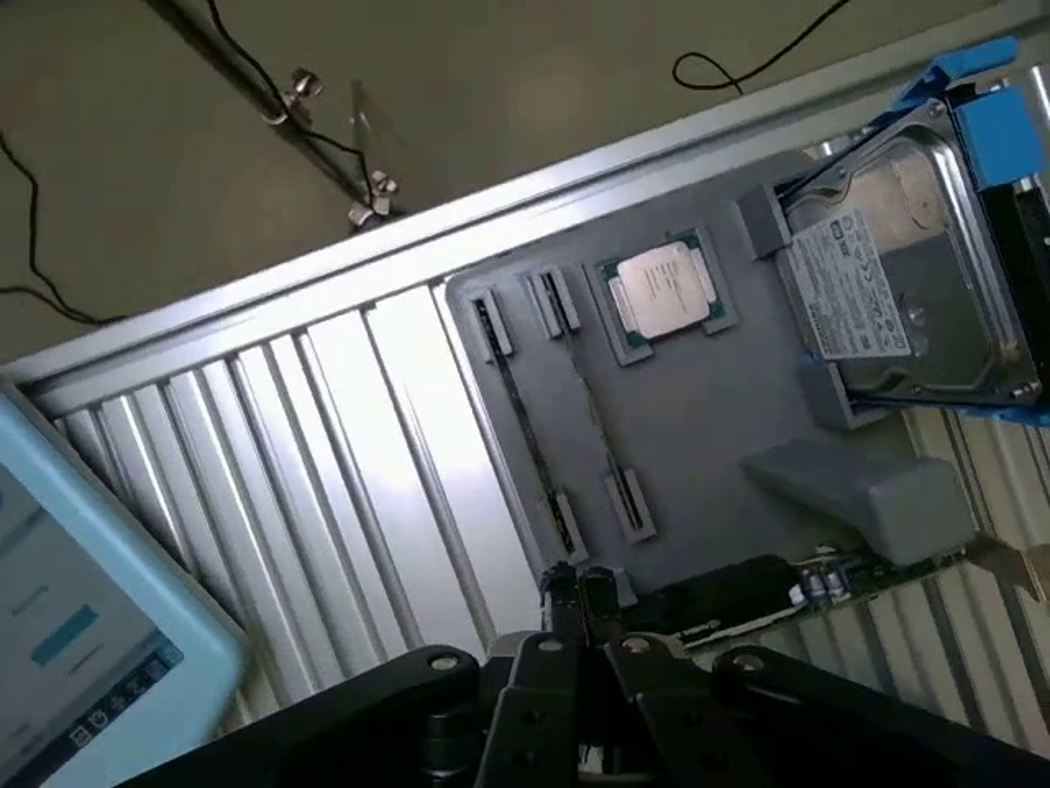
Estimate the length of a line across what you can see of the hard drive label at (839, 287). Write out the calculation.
Physical span ~ 6.3 cm
Edges: (818, 222), (864, 359)
Apparent span = sqrt((864 - 818)**2 + (359 - 222)**2) = 145 px
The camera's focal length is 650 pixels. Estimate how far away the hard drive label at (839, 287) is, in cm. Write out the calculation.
Distance = focal length * physical span / apparent span = 650 * 6.3 / 145 = 28.2 cm
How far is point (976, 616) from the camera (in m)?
0.347
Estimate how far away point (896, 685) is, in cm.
34.8
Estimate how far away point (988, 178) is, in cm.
18.7
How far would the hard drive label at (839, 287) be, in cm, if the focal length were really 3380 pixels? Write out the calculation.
Distance = focal length * physical span / apparent span = 3380 * 6.3 / 145 = 146.9 cm
